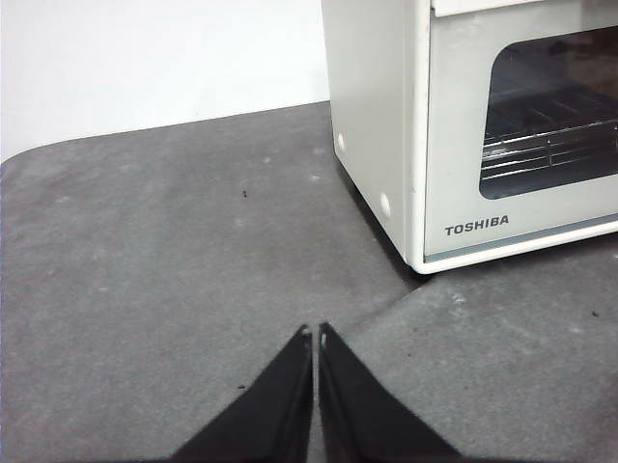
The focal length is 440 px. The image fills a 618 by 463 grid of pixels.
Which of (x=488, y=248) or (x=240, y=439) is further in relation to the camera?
(x=488, y=248)

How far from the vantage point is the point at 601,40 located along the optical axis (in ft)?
0.728

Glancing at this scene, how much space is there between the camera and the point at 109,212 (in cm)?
46.2

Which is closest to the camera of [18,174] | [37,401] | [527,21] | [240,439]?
[240,439]

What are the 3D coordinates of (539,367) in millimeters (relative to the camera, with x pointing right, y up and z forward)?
(124, -75, 246)

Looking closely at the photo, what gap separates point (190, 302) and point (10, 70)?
514 mm

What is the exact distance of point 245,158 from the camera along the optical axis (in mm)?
546

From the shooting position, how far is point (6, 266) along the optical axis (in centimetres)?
39.4

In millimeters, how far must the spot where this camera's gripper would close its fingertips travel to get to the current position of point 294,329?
163

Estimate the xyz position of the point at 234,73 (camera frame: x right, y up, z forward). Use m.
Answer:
(-0.124, 0.238, 0.661)

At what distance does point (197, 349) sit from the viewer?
0.284 m

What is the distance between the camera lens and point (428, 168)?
0.786 feet

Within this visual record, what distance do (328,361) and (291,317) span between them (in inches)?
8.22

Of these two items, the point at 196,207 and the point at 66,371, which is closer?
the point at 66,371

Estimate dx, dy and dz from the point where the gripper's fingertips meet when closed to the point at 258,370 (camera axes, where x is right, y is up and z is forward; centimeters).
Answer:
(-3.5, -5.7, 13.1)

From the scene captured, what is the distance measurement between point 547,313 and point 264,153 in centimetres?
37.7

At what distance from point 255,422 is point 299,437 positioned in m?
0.019

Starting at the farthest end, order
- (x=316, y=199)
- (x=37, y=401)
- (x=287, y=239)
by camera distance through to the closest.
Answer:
(x=316, y=199), (x=287, y=239), (x=37, y=401)

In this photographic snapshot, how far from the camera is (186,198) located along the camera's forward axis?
472mm

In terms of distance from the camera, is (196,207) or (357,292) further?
(196,207)

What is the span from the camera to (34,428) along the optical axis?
0.809 feet

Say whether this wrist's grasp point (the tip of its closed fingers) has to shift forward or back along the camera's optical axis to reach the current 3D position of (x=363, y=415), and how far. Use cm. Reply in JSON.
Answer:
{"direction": "back", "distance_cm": 5.8}

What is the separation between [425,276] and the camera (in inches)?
12.60

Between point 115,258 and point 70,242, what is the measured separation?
0.216ft

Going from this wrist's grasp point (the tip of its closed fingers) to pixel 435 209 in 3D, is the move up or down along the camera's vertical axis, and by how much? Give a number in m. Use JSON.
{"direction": "up", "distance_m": 0.040}

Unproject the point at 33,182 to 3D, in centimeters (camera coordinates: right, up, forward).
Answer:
(-35.6, 6.2, 55.3)

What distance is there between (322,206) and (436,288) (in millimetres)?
155
